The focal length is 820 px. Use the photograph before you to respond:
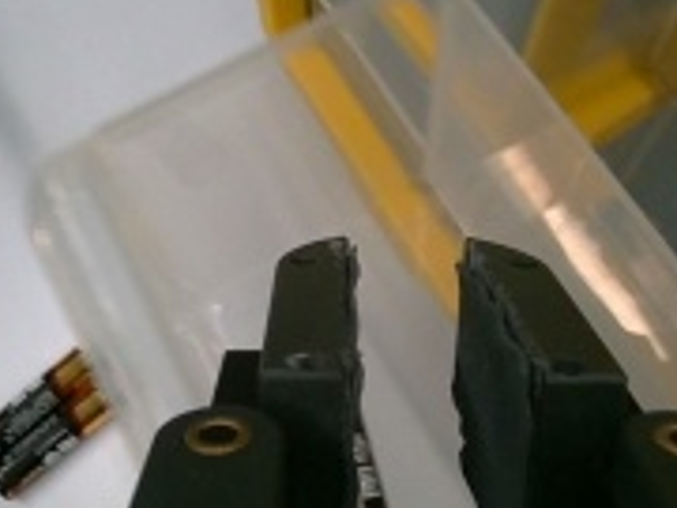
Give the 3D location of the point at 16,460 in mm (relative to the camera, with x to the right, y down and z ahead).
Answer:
(-114, 73, 288)

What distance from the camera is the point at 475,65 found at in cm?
14.5

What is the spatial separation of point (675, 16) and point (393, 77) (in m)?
0.084

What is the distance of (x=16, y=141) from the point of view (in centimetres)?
35.2

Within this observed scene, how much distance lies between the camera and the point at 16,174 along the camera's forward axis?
0.345 m

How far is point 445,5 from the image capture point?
0.467 ft

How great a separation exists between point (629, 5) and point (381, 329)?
16.8 centimetres

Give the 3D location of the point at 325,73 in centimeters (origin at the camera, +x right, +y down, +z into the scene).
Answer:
(-0.2, -3.2, 14.3)

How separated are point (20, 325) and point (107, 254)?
0.220 meters

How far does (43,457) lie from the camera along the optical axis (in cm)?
28.9

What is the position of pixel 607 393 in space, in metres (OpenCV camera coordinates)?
(0.023, 0.012, 0.072)

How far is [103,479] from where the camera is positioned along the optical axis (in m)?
0.298

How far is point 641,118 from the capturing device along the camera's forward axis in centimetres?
22.1

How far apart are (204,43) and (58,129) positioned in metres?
0.076

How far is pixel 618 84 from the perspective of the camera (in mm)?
214

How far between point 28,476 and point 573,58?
229 millimetres

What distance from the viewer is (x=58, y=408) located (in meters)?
0.294
